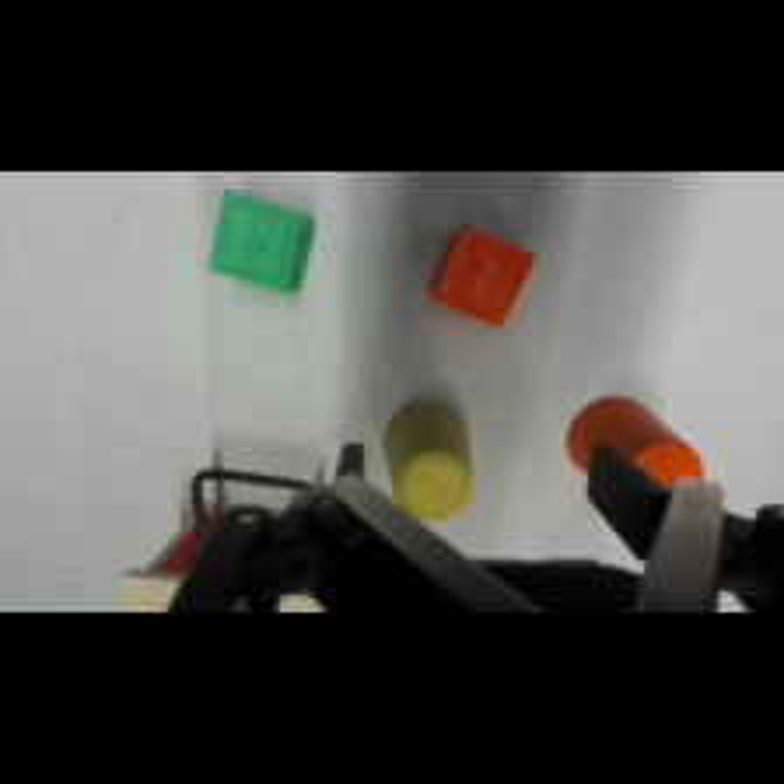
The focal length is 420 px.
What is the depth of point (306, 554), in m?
0.102
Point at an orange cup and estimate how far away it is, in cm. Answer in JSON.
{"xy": [621, 421], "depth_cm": 33.6}
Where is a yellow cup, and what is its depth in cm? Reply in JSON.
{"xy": [425, 446], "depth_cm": 30.7}
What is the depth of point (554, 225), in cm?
33.7
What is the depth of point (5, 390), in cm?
37.7
